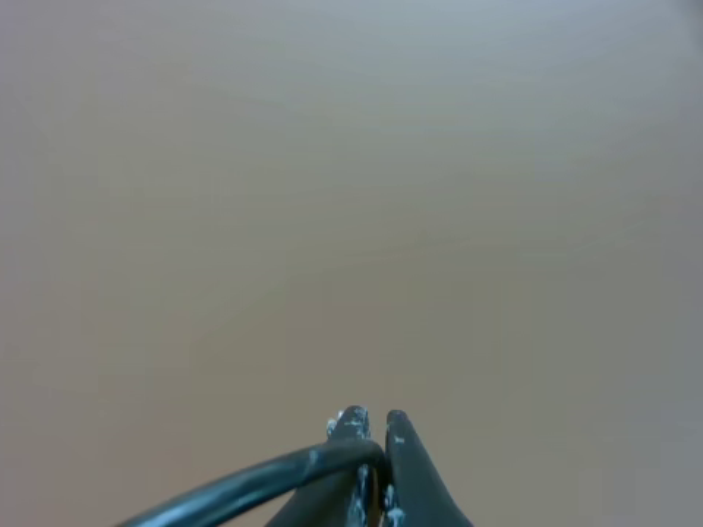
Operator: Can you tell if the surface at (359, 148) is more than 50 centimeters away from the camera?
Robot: No.
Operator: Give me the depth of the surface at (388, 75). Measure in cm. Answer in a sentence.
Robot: The z-distance from the camera to the surface at (388, 75) is 28.0 centimeters.
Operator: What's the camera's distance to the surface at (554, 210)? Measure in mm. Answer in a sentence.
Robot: Measured from the camera, the surface at (554, 210) is 296 millimeters away.
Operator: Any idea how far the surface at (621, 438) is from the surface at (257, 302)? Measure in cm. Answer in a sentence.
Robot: The actual distance between the surface at (621, 438) and the surface at (257, 302) is close to 25.8 centimeters.
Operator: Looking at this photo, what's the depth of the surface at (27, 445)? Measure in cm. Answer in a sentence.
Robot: Relative to the camera, the surface at (27, 445) sits at a depth of 27.3 centimeters.
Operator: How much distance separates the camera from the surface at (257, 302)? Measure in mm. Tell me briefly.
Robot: The surface at (257, 302) is at a depth of 279 millimeters.
